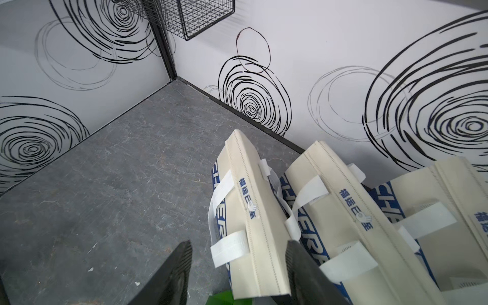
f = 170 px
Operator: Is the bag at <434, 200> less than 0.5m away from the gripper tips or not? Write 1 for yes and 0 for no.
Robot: 1
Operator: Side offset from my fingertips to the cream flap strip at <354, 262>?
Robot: 13.6cm to the right
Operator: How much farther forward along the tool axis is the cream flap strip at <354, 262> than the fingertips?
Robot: 6.5cm
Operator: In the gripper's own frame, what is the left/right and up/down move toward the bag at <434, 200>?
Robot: 27.4cm to the right; 7.7cm down
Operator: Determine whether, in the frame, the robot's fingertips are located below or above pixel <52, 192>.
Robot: below
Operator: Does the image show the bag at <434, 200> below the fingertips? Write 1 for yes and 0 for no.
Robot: 0
